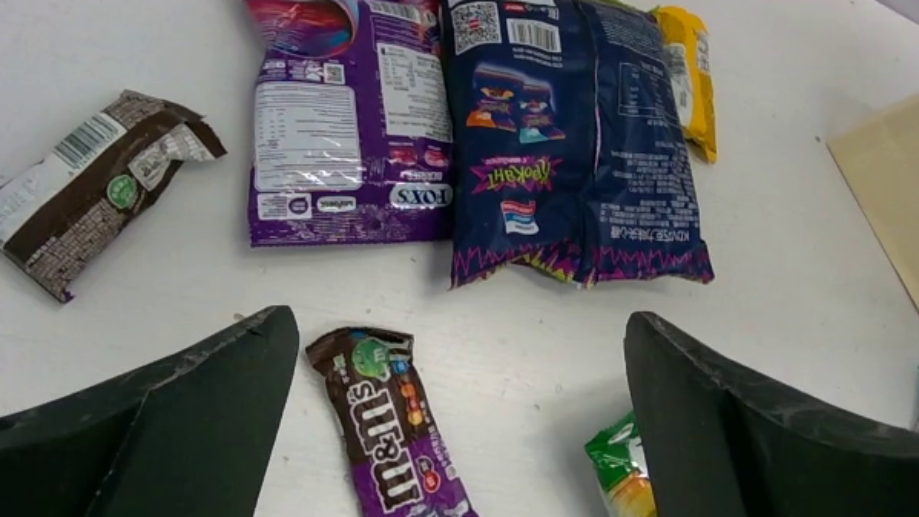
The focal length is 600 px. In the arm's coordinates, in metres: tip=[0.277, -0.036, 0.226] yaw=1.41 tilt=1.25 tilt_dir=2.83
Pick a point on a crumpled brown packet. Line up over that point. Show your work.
Crumpled brown packet: pixel (92, 189)
Going straight down, the gripper lands at: (311, 400)
Gap right in the image ≈ -0.121 m
Gap up in the image ≈ 0.094 m
Image right, in the arm's axes = (cos(yaw), sin(yaw)) = (cos(1.41), sin(1.41)) = (0.160, 0.987)
Image up, in the arm's axes = (-sin(yaw), cos(yaw)) = (-0.987, 0.160)
Move = gap right · image right + gap up · image up = -0.121 · (0.160, 0.987) + 0.094 · (-0.987, 0.160) = (-0.112, -0.104) m
Target = tip + move = (0.277, -0.036) + (-0.112, -0.104) = (0.165, -0.140) m
Length of the move = √((-0.112)² + (-0.104)²) = 0.153 m
Lined up before moving (within 0.02 m)? 0.153 ≥ 0.02, so no
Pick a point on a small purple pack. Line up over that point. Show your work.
Small purple pack: pixel (391, 457)
Going straight down, the gripper lands at: (311, 400)
Gap right in the image ≈ 0.043 m
Gap up in the image ≈ -0.029 m
Image right, in the arm's axes = (cos(yaw), sin(yaw)) = (cos(1.41), sin(1.41)) = (0.160, 0.987)
Image up, in the arm's axes = (-sin(yaw), cos(yaw)) = (-0.987, 0.160)
Move = gap right · image right + gap up · image up = 0.043 · (0.160, 0.987) + (-0.029) · (-0.987, 0.160) = (0.036, 0.038) m
Target = tip + move = (0.277, -0.036) + (0.036, 0.038) = (0.313, 0.002) m
Length of the move = √(0.036² + 0.038²) = 0.052 m
Lined up before moving (within 0.02 m)? 0.052 ≥ 0.02, so no
